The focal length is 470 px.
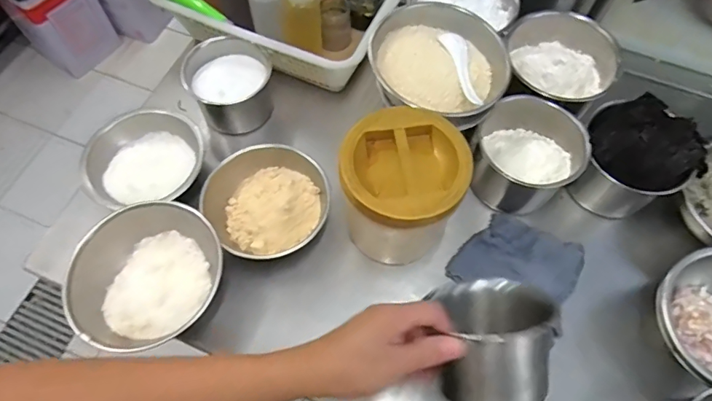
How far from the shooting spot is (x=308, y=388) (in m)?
0.374

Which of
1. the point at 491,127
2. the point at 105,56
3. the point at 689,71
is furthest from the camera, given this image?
the point at 105,56

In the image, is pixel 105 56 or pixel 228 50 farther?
pixel 105 56

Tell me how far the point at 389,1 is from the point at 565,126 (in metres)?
0.307

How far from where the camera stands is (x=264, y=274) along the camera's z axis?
0.622 m

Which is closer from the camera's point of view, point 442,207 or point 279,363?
point 279,363

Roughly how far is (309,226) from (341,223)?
0.055 meters

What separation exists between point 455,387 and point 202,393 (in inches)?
8.75

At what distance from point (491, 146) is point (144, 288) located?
1.569 feet

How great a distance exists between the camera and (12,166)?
5.380 ft

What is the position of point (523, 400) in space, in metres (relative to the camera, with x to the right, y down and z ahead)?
(0.145, 0.173, 0.408)

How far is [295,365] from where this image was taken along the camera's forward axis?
1.230ft

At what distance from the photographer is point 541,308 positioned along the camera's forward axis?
17.20 inches

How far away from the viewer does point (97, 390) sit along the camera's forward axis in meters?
0.322

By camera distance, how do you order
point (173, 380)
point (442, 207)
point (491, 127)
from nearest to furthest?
1. point (173, 380)
2. point (442, 207)
3. point (491, 127)

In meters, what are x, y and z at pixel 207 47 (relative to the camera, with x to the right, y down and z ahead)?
(-0.209, -0.216, 0.665)

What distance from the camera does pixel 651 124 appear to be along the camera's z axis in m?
0.564

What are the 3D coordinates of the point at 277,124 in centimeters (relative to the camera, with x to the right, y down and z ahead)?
(-12.2, -11.8, 73.2)

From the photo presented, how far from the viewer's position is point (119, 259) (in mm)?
587

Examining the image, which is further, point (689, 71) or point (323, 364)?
point (689, 71)

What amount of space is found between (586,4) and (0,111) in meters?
1.783

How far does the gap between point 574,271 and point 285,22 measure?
20.23 inches

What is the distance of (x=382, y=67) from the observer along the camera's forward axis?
0.586 m
